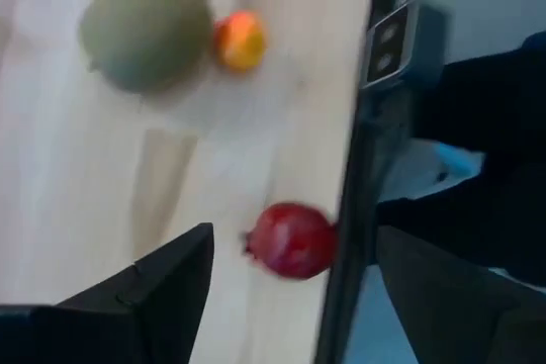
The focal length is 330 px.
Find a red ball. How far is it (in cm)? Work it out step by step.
Position in the image: (291, 241)
Opposite edges: (259, 216), (330, 265)
Size in pixels = sqrt((330 - 259)**2 + (265 - 216)**2) = 86 px
Actual size ~ 5.0 cm
Distance = focal length * actual size / size in pixels = 330 * 5.0 / 86 = 19.2 cm
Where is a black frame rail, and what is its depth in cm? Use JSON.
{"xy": [355, 202], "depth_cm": 23.1}
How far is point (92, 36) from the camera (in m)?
0.165
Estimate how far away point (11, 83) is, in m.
0.186
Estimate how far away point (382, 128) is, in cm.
20.9
